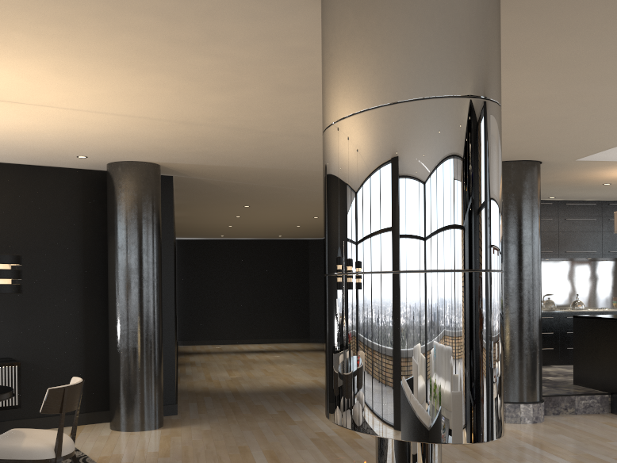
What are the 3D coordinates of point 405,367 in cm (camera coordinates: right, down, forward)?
(34, 47, 243)

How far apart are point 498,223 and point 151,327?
5162mm

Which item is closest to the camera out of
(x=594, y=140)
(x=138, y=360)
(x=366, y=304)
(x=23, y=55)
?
(x=366, y=304)

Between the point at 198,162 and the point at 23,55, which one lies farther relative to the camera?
the point at 198,162

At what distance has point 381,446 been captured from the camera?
270 centimetres

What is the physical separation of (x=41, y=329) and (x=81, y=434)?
117 centimetres

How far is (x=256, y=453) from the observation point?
19.4ft

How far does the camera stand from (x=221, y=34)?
3.67 metres

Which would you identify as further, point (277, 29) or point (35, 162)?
point (35, 162)

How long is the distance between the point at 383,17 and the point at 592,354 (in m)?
6.75

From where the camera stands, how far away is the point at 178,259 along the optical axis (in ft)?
58.4

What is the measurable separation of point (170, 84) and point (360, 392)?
270 cm

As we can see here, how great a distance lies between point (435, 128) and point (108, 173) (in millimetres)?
5360

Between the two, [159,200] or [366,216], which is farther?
[159,200]

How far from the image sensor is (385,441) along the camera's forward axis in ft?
8.81

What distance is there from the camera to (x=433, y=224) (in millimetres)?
2424

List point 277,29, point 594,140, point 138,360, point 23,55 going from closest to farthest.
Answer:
1. point 277,29
2. point 23,55
3. point 594,140
4. point 138,360

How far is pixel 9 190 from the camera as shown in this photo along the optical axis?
705cm

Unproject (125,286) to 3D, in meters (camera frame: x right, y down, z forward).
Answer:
(-1.84, 0.55, 6.98)

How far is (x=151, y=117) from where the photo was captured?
5353 mm

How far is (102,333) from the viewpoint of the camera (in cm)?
743

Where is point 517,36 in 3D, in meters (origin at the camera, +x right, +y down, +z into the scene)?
(1.09, -1.01, 3.80)

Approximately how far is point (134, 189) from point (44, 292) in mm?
1444
